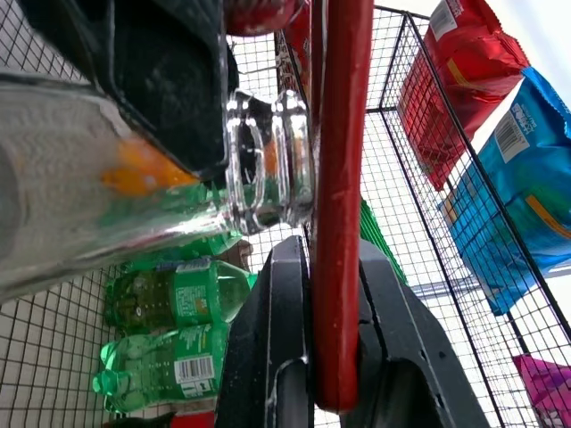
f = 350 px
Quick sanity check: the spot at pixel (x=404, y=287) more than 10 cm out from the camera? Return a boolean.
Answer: false
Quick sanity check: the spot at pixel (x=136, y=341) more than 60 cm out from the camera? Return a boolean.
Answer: false
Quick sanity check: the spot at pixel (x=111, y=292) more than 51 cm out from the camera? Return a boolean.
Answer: false
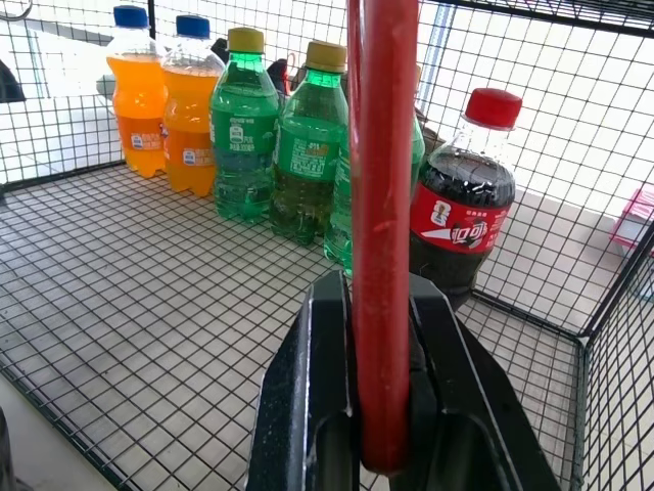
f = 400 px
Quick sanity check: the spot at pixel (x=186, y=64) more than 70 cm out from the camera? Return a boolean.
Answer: false
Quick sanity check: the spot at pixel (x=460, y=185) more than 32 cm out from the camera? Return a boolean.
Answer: false
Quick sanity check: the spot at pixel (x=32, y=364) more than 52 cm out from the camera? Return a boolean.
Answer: false
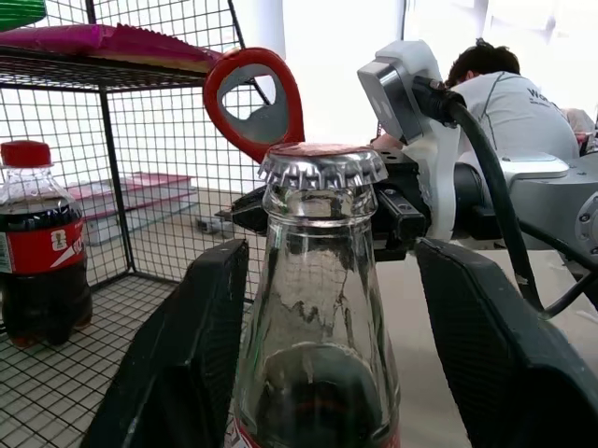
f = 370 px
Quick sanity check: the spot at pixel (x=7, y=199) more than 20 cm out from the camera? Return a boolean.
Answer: true
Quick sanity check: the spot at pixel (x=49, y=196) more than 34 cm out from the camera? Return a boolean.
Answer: false
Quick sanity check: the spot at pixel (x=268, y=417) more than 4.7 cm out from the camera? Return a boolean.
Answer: true
